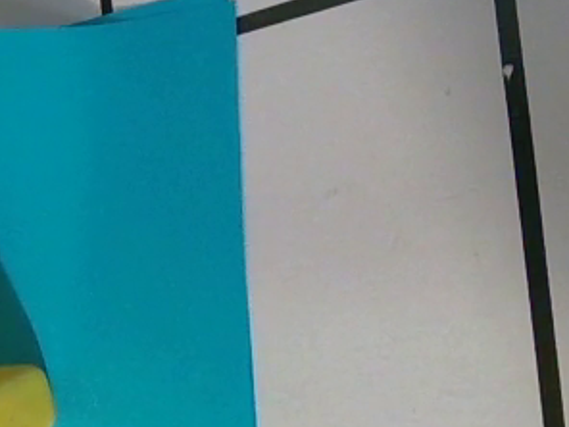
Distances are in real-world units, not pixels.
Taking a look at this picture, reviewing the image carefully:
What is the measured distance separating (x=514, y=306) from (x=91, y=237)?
11.2 centimetres

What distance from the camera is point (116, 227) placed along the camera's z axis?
0.194 meters

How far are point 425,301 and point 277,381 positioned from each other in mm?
41

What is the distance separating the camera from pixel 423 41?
0.473 ft

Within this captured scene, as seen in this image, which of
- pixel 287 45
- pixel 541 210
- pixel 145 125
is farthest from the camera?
pixel 145 125

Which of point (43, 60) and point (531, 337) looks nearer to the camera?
point (531, 337)

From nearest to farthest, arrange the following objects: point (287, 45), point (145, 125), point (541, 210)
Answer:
point (541, 210)
point (287, 45)
point (145, 125)

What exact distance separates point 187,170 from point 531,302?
0.085 metres

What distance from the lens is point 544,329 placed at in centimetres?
13.3

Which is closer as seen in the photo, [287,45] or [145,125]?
[287,45]

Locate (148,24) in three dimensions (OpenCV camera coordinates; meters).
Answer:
(-0.032, -0.045, 0.184)

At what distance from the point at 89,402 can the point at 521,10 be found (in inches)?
5.69

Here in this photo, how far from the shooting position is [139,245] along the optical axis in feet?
0.622

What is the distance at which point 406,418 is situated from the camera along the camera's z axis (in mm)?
150

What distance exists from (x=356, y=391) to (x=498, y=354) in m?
0.033

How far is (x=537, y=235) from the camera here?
133mm

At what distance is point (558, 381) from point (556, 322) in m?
0.011

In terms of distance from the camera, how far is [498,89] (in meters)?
0.136

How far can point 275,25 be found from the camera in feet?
0.536

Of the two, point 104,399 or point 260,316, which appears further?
point 104,399

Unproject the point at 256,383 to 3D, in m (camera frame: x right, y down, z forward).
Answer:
(-0.006, 0.038, 0.171)

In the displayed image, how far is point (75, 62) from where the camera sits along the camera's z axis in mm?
199

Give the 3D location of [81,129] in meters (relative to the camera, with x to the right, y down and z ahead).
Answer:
(-0.052, -0.021, 0.199)
